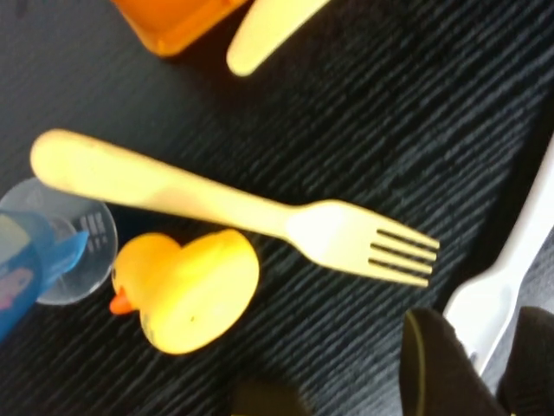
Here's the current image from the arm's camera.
Would the yellow handle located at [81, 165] turn out narrow enough for fingers spreading to 34 millimetres?
=> yes
To get to the yellow rubber duck, what vertical direction in the photo does the yellow handle need to move in?
=> down
To place the yellow rubber duck at the yellow handle, which direction across the image would it travel, left or right?
=> left
